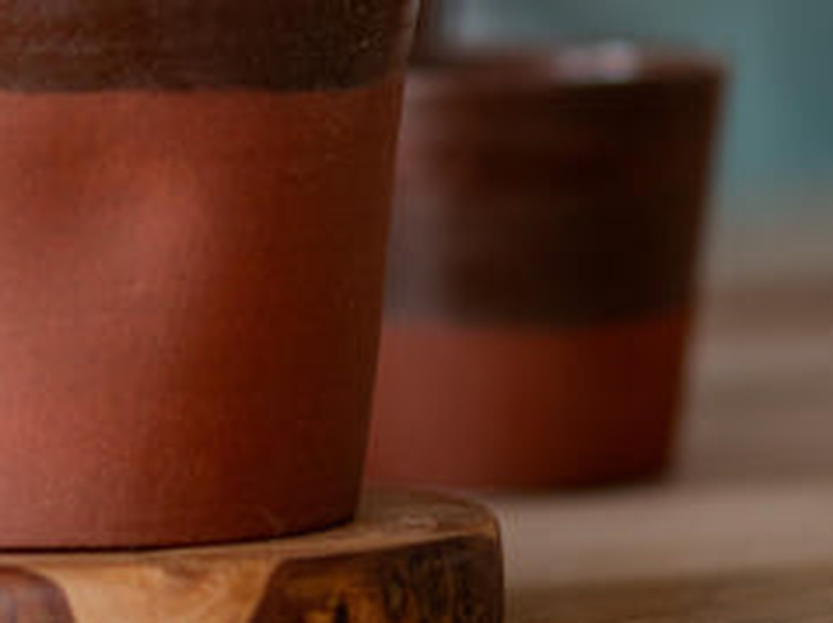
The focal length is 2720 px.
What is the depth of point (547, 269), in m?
0.676
